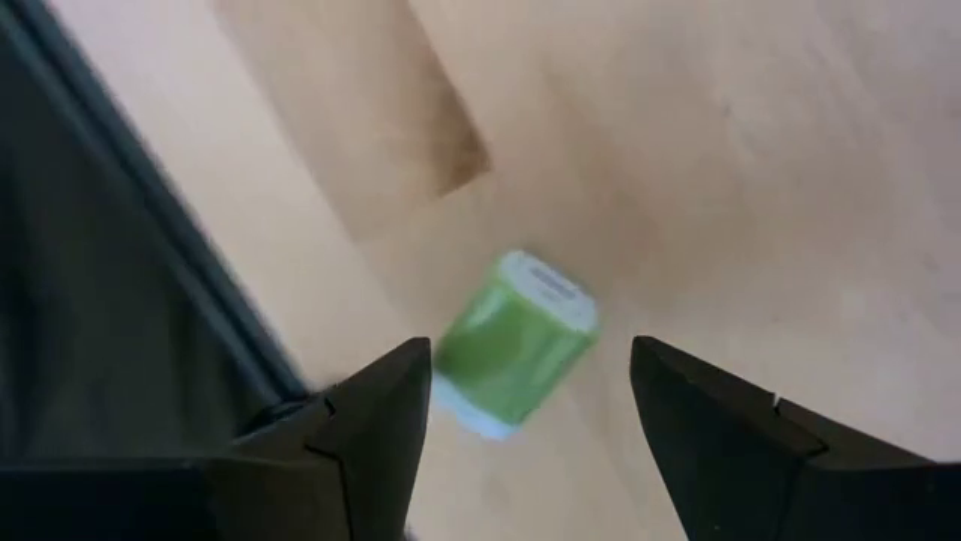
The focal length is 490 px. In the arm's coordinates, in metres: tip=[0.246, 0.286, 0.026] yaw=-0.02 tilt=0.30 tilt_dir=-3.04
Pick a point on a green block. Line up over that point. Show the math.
Green block: pixel (521, 332)
Where the gripper would land: (529, 356)
Offset right in the picture ≈ -0.002 m
Offset up in the picture ≈ 0.007 m
Picture right, in the arm's axes = (cos(yaw), sin(yaw)) = (cos(-0.02), sin(-0.02)) = (1.000, -0.020)
Picture up, in the arm's axes = (-sin(yaw), cos(yaw)) = (0.020, 1.000)
Move = offset right * picture right + offset up * picture up = -0.002 * (1.000, -0.020) + 0.007 * (0.020, 1.000) = (-0.002, 0.007) m
Target = tip + move = (0.246, 0.286) + (-0.002, 0.007) = (0.244, 0.293) m
Distance to move = sqrt((-0.002)^2 + 0.007^2) = 0.007 m
Lined up before moving (within 0.02 m)? 0.007 < 0.02, so yes
